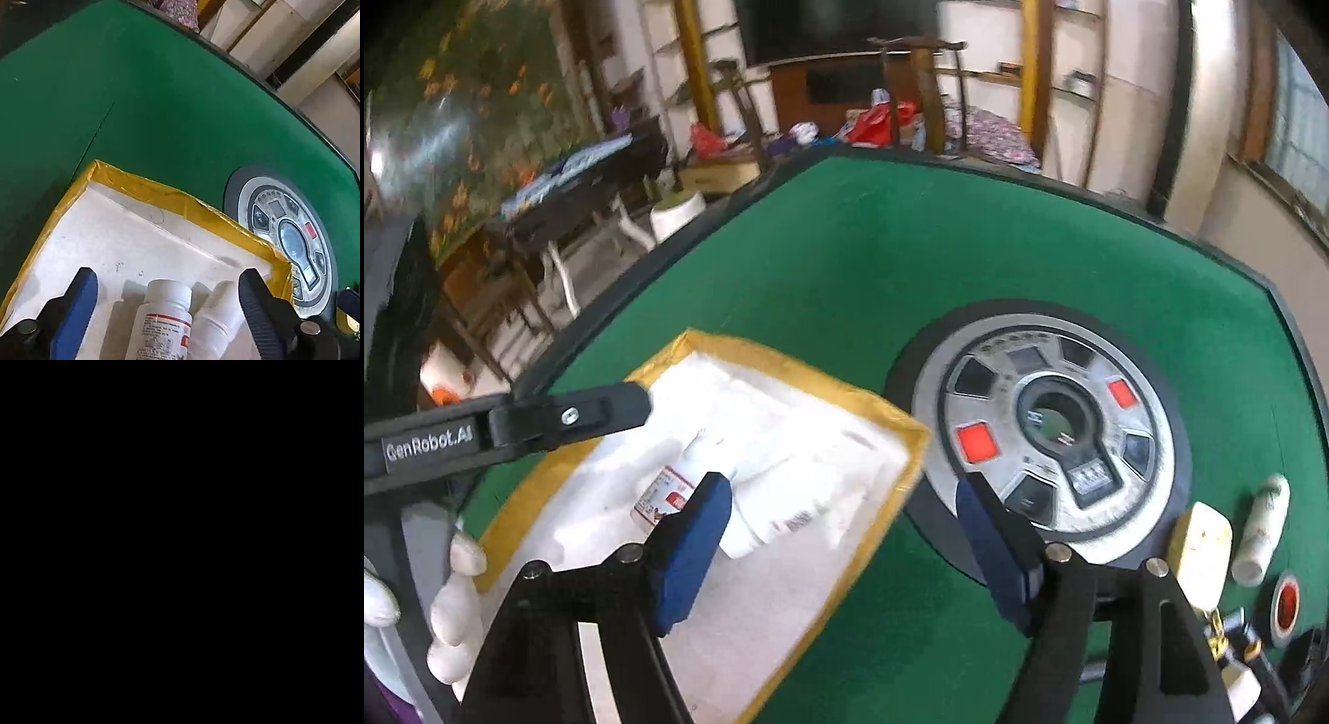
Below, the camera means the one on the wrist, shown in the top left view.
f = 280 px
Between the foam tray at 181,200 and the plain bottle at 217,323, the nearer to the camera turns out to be the plain bottle.
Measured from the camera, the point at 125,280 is 16.8 centimeters away.
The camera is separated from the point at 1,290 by 12.6 centimeters.
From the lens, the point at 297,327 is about 7.1 centimeters away.
